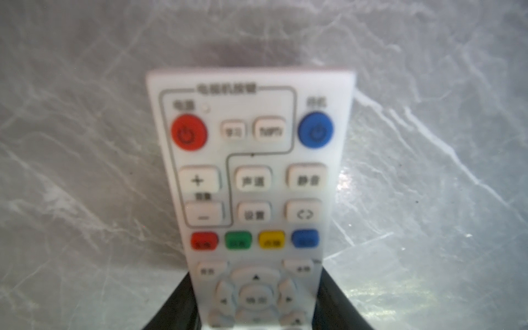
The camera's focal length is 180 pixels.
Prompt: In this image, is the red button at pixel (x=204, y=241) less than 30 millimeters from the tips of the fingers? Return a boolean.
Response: false

